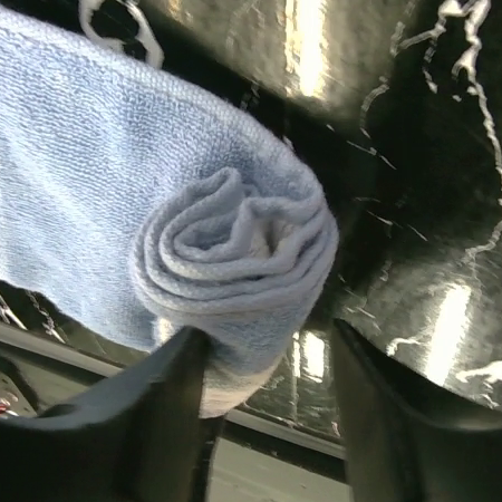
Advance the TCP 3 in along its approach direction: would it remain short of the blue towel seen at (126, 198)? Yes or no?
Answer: No
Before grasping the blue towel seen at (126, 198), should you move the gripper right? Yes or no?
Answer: No
